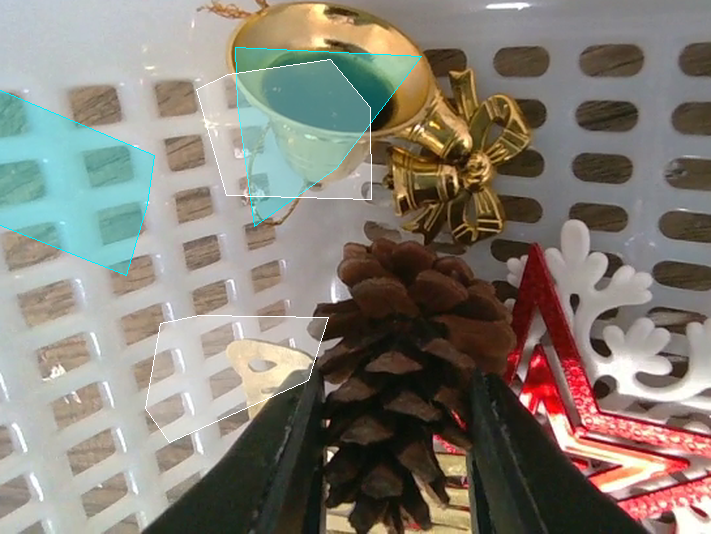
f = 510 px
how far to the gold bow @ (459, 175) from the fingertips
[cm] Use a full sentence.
The distance separating the gold bow @ (459, 175) from the fingertips is 4.5 centimeters.
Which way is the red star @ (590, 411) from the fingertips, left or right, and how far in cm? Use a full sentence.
The TCP must translate sideways to align with the red star @ (590, 411), by 3.5 centimeters right.
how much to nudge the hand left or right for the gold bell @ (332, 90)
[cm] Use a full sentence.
Laterally, the gold bell @ (332, 90) lies away from the gripper tips by 1.7 centimeters left.
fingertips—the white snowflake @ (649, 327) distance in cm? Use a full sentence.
The gap between the jaw tips and the white snowflake @ (649, 327) is about 4.7 centimeters.
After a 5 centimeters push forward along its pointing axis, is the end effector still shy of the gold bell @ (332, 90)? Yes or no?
No.
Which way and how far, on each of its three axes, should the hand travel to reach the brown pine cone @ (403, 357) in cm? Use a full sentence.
In the end effector's own frame, reaching the brown pine cone @ (403, 357) takes a move of 0.3 centimeters left, 1.0 centimeters up and 0.1 centimeters forward.
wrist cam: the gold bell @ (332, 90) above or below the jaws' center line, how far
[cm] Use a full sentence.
From the hand camera's perspective, the gold bell @ (332, 90) is offset from the gripper centerline by 5.3 centimeters up.
